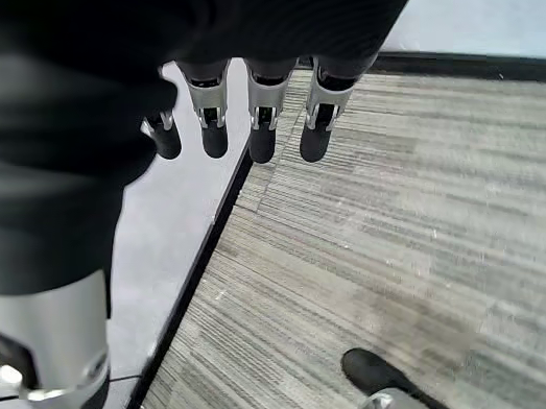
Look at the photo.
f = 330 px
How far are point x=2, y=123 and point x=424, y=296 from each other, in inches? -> 24.3 inches
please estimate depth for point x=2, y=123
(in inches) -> 1.8 inches
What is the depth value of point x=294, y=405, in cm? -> 58.8 centimetres
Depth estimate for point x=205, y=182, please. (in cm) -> 69.2 centimetres
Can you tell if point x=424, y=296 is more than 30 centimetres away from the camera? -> yes
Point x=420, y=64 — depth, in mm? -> 677 millimetres
